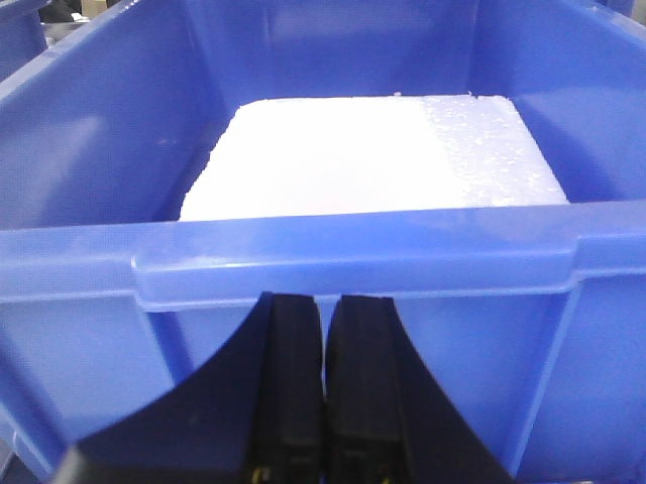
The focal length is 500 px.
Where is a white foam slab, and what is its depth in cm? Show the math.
Pixel: (363, 151)
Edge pixels: (207, 161), (537, 146)
Size in the image = √((537 - 207)² + (161 - 146)²) = 330 px
True size ≈ 24.0 cm
Depth = focal length × true size / size in the image = 500 × 24.0 / 330 = 36.4 cm
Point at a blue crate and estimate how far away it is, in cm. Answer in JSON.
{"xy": [353, 262], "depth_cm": 14.7}
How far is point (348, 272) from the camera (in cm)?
14.8
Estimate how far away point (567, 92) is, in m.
0.35
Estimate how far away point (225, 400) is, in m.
0.07
